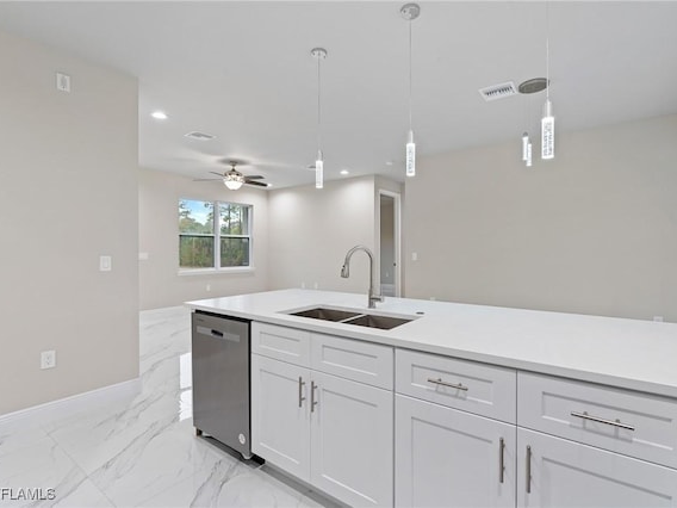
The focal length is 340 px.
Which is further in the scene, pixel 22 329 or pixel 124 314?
pixel 124 314

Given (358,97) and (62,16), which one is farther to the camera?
(358,97)

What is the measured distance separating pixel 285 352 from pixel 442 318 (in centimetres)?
82

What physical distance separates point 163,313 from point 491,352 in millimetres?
6357

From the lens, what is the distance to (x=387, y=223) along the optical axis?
10.3 meters

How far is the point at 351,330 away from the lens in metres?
1.51

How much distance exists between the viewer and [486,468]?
46.2 inches

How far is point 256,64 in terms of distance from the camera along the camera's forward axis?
8.96ft

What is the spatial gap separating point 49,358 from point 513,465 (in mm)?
2966

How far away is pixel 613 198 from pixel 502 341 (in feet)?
12.4

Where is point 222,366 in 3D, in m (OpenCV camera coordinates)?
(-0.69, 0.67, 2.09)

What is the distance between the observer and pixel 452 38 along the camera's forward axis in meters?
2.33

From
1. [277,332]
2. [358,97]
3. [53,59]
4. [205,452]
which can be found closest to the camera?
[277,332]

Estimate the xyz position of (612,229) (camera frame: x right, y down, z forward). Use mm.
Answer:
(3207, -285, 3885)

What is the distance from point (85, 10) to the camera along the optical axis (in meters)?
2.14

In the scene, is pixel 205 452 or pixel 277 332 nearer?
pixel 277 332

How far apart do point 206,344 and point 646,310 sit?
4566mm

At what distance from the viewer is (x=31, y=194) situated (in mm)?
2450

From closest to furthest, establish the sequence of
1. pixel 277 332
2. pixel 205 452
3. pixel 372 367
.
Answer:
pixel 372 367 → pixel 277 332 → pixel 205 452

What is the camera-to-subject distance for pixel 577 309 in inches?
162

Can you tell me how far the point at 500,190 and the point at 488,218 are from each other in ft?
1.37

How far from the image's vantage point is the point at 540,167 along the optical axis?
14.3ft

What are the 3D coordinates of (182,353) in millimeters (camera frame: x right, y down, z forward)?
(-1817, 1170, 4132)
